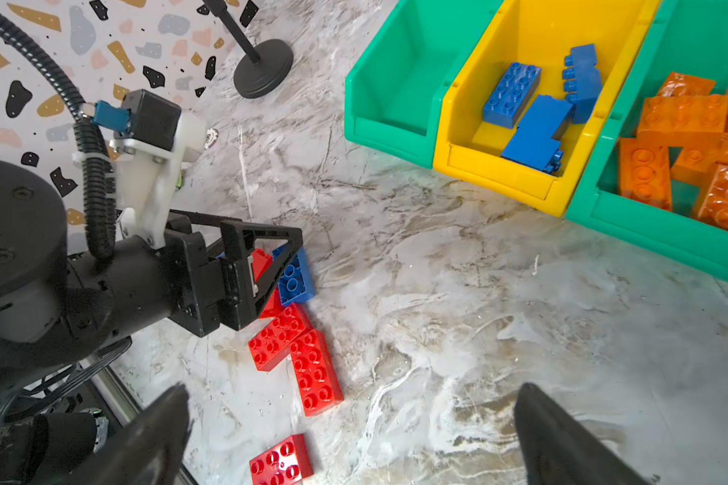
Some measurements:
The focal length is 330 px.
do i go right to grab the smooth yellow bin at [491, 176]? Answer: Yes
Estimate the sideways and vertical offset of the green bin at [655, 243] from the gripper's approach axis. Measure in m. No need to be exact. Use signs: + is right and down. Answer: (0.21, 0.03)
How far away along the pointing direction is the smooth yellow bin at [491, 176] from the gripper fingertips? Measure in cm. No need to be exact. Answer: 22
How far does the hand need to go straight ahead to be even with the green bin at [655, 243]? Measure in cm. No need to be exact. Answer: 14
